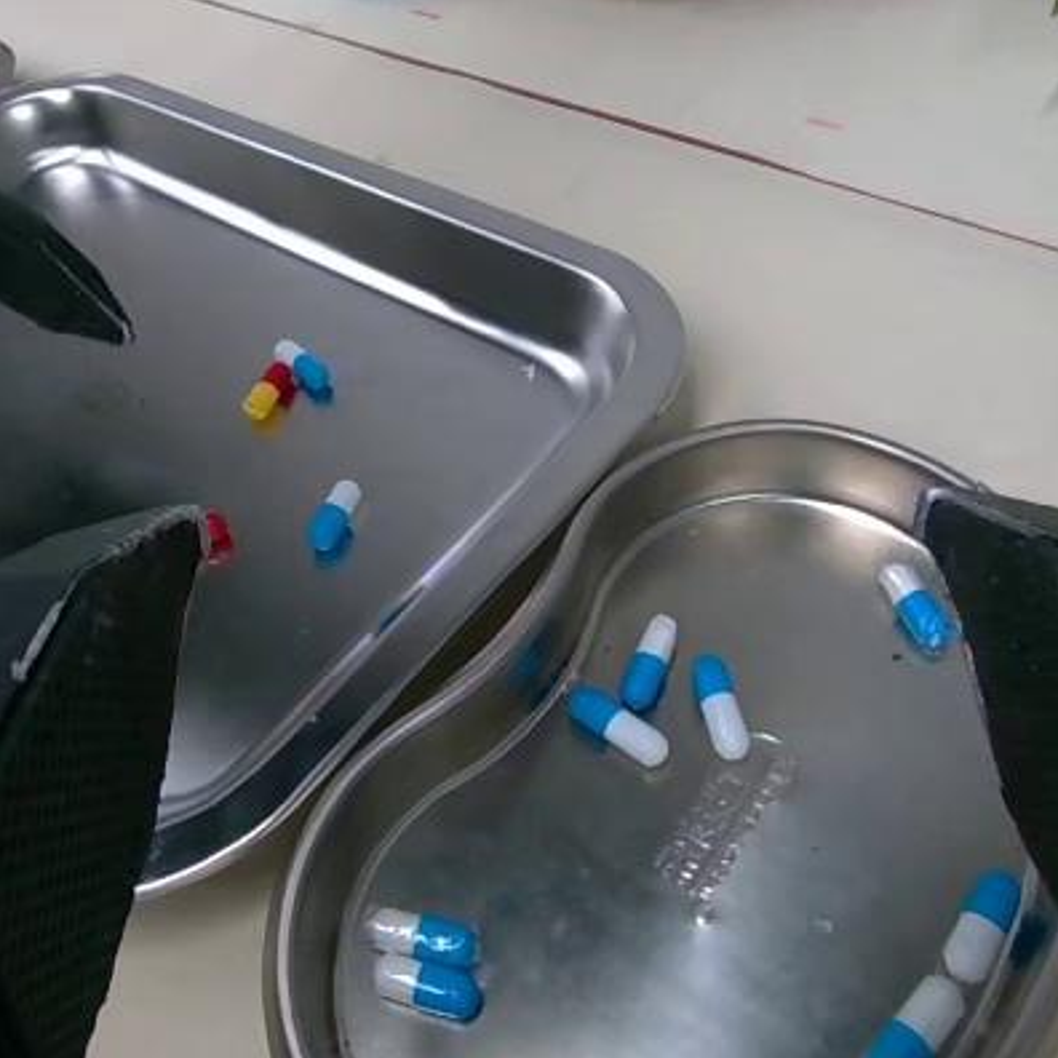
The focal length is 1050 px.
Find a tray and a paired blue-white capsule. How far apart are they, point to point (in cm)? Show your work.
Tray: at (706, 928), depth: about 18.5 cm
Paired blue-white capsule: at (989, 909), depth: about 17.6 cm
Offset across the image: about 4.7 cm
Depth offset = 18.5 - 17.6 = 0.9 cm
Total distance = sqrt(offset across the image^2 + depth offset^2) = sqrt(4.7^2 + 0.9^2) = 4.8 cm
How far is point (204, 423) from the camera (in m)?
0.294
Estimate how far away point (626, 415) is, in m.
0.245
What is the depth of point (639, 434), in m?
0.242
